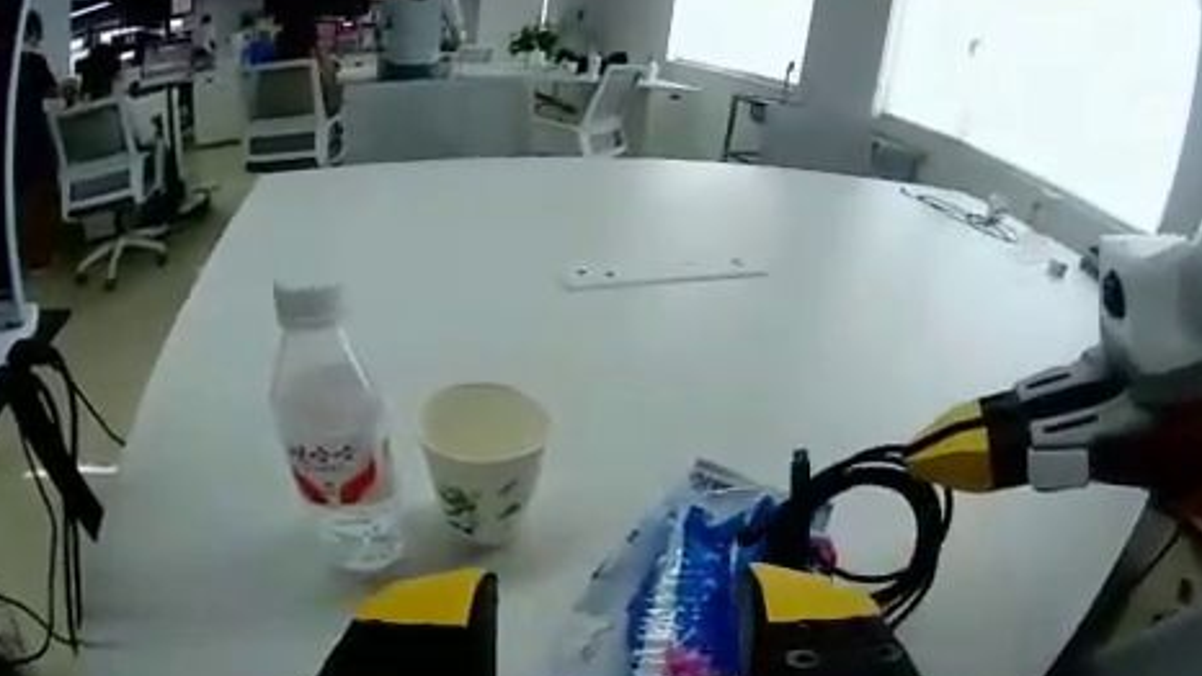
- object width the paper cup at <481, 429> (centimeters): 6
